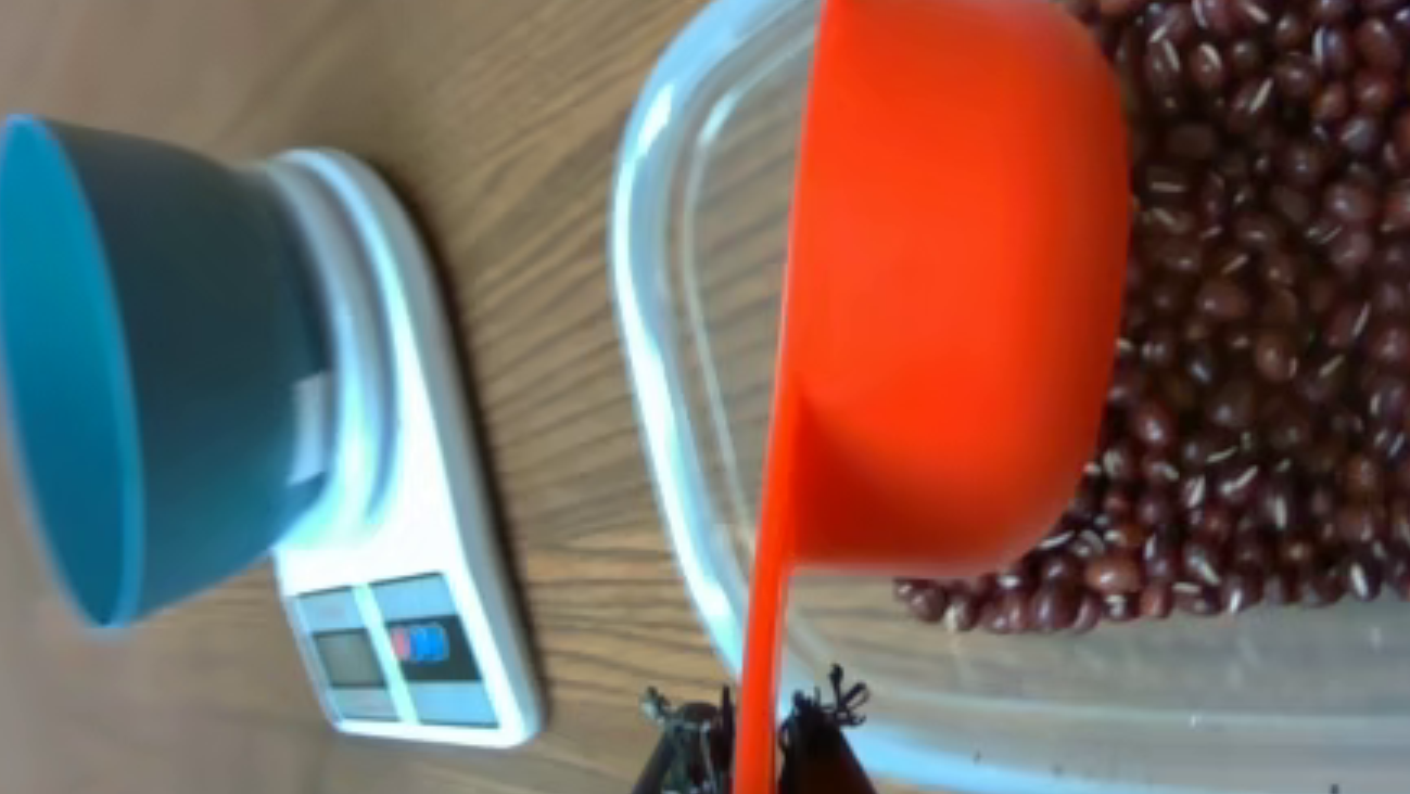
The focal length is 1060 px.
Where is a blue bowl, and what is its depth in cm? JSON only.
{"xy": [161, 362], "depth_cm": 28.4}
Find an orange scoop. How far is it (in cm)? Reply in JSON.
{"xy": [958, 229], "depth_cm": 10.0}
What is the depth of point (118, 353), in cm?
27.8
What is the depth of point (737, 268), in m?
0.180
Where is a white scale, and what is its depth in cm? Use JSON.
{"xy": [385, 558], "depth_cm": 36.7}
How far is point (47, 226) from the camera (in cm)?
37.8
